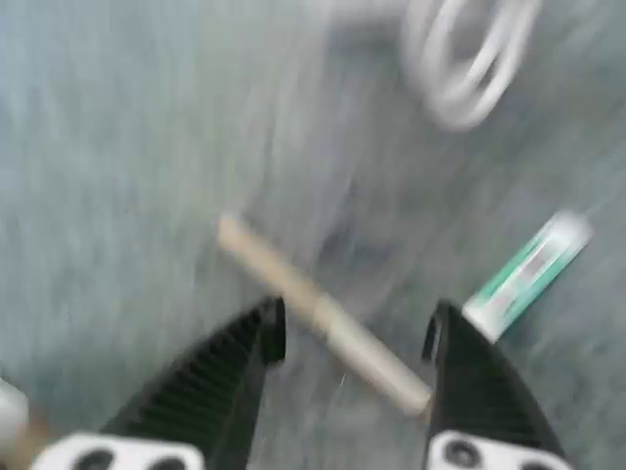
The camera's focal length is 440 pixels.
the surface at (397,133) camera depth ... 23.9 centimeters.
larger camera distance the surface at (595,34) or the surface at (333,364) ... The surface at (595,34).
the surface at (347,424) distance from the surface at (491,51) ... 21.7 centimeters.
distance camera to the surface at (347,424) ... 19.8 centimeters.
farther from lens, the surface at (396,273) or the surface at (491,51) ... The surface at (491,51).
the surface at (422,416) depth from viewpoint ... 20.0 centimeters.
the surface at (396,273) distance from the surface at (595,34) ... 19.0 centimeters.
